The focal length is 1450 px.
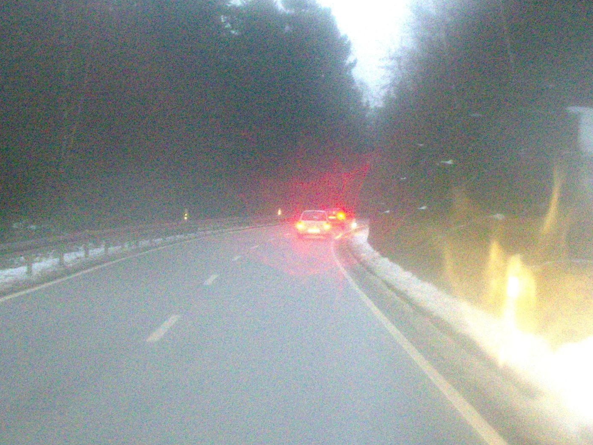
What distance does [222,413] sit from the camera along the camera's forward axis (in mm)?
10997

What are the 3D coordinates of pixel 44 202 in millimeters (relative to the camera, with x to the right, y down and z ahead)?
(-9004, -724, 52103)

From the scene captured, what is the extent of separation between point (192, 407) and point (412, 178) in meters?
33.1

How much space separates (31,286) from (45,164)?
89.0ft

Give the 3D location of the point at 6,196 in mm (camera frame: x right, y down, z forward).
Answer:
(-8933, -785, 44905)

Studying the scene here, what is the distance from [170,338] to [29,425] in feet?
22.6

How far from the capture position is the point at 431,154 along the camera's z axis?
42888 millimetres

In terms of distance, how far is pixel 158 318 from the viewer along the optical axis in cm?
1998

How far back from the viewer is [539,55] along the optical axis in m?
43.7

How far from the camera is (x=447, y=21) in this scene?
2160 inches

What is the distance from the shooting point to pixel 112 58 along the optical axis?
191ft

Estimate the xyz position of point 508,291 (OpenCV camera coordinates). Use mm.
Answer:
(2154, 699, 14666)

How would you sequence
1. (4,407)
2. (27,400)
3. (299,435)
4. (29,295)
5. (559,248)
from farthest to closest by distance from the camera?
1. (29,295)
2. (559,248)
3. (27,400)
4. (4,407)
5. (299,435)

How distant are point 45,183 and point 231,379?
40.4 meters

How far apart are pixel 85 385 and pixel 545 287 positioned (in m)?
4.98

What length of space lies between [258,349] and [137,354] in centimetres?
155

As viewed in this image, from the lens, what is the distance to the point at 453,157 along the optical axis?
111 feet

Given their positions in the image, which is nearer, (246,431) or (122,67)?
(246,431)

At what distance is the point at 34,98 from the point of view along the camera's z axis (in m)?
51.4

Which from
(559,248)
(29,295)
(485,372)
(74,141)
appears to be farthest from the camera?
(74,141)

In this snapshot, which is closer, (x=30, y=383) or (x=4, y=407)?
(x=4, y=407)

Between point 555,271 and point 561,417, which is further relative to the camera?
point 555,271

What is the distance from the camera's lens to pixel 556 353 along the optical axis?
1421 centimetres
